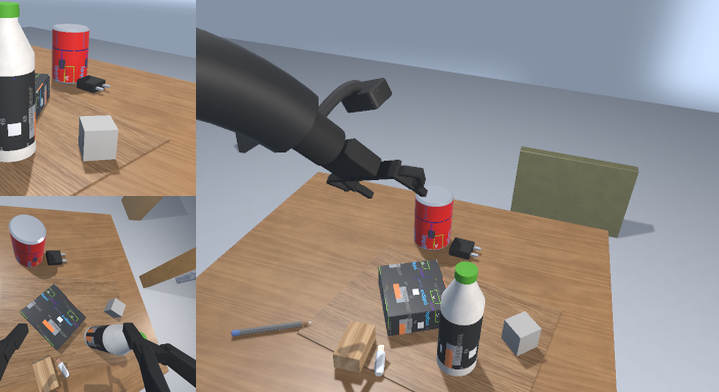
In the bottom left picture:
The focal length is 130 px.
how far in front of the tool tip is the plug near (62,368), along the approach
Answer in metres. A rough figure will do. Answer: 0.11 metres
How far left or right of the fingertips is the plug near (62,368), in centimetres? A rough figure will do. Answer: 4 centimetres left
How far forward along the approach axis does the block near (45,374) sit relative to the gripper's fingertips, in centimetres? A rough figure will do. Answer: 8 centimetres
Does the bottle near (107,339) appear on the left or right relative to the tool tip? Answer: right
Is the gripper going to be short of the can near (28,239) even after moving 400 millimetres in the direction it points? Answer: no
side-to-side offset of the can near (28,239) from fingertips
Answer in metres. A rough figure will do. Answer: 0.11 metres left
